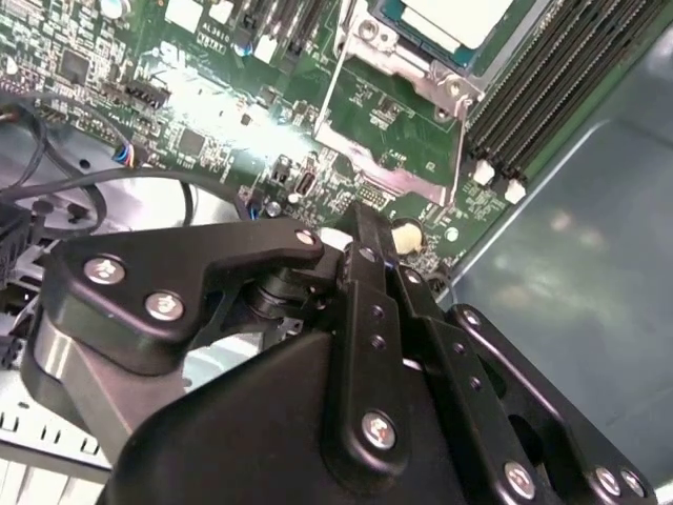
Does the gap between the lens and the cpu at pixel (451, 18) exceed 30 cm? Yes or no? no
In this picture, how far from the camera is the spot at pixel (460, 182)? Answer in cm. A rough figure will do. The spot at pixel (460, 182) sits about 22 cm away.
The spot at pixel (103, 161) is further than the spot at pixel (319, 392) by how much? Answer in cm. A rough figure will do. The spot at pixel (103, 161) is farther by 15 cm.
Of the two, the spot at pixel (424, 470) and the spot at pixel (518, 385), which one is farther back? It's the spot at pixel (518, 385).
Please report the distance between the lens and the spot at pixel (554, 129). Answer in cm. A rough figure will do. I'd say 20 cm.
